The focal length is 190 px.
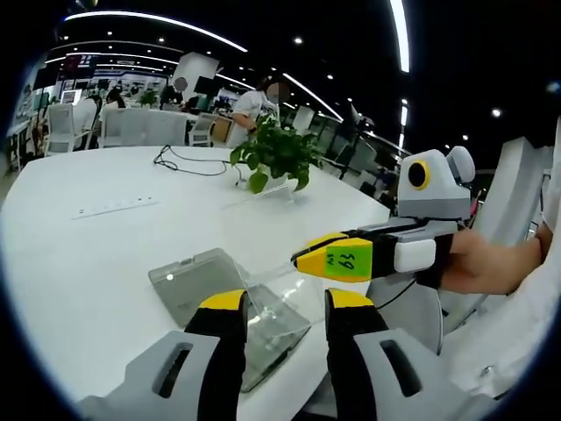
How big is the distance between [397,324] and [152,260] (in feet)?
1.618

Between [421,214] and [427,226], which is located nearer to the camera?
[427,226]

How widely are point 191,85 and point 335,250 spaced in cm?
574.3

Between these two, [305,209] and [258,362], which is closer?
[258,362]

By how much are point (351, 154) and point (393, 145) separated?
368.0cm

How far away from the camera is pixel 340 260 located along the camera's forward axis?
106mm

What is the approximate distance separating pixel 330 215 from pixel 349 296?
2.522 feet

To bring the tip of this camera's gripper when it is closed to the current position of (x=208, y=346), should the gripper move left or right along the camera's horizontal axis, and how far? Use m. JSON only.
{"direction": "left", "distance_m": 0.032}

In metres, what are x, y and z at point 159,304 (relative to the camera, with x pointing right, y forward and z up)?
(-0.202, 0.220, -0.154)

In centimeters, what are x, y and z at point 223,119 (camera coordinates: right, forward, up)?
(-158.4, 418.8, 232.2)

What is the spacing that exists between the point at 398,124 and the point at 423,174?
17.820 feet

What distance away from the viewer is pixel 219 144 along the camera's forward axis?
166.61 inches

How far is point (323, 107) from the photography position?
495.9 centimetres

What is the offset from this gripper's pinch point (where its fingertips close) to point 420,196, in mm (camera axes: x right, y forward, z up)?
(123, 23, 70)

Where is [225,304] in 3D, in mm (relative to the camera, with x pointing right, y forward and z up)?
(-31, 86, -51)

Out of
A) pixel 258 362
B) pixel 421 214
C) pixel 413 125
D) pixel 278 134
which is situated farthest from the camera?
pixel 413 125

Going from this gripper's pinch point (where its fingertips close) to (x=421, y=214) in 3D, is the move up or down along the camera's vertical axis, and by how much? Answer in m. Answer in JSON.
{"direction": "up", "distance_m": 0.054}

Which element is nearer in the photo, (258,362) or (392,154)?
(258,362)

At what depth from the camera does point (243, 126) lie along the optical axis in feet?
4.698

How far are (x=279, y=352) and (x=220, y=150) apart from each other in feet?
3.915

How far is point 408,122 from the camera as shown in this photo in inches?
143.19

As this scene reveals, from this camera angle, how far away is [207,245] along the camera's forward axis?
39.3cm

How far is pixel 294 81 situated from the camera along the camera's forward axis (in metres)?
4.219

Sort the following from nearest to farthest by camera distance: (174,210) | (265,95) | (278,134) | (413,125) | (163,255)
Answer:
(163,255) → (174,210) → (278,134) → (265,95) → (413,125)

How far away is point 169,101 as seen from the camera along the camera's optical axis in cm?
274.0

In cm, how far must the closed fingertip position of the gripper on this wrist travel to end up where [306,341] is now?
23.3

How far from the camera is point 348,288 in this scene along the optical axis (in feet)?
1.417
